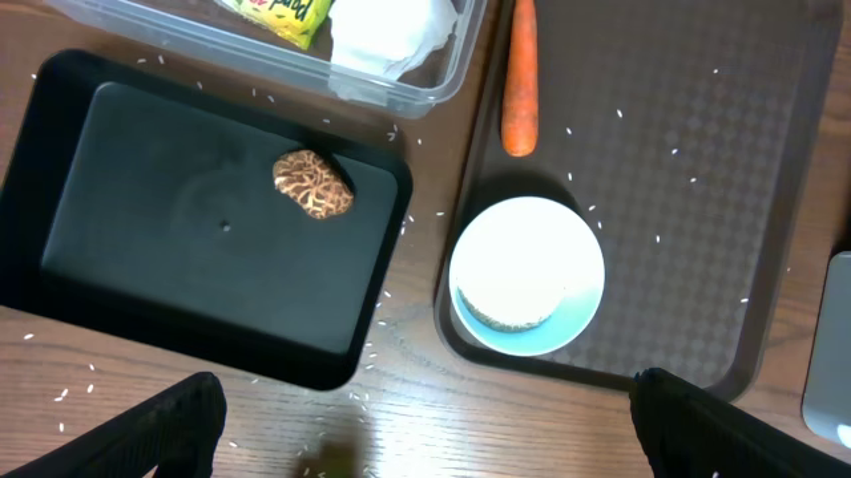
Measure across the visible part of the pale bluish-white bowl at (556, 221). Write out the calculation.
Real size ≈ 12.0 cm
Edges: (527, 197), (527, 355)
Apparent size = 355 - 197 = 158 px
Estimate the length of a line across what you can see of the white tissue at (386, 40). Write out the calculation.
Real size ≈ 8.7 cm
Edges: (334, 40), (446, 40)
Apparent size = 446 - 334 = 112 px
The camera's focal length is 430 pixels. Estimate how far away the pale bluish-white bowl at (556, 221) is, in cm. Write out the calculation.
Distance from the camera = focal length · real size / apparent size = 430 · 12.0 / 158 = 32.7 cm
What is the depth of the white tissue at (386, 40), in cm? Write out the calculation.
Distance from the camera = focal length · real size / apparent size = 430 · 8.7 / 112 = 33.4 cm
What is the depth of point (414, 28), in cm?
32.9
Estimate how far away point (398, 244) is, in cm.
36.1
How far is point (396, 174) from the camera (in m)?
0.355
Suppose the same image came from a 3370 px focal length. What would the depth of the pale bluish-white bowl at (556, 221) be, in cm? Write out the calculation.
Distance from the camera = focal length · real size / apparent size = 3370 · 12.0 / 158 = 255.9 cm
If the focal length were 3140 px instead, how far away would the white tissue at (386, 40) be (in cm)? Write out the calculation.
Distance from the camera = focal length · real size / apparent size = 3140 · 8.7 / 112 = 243.9 cm
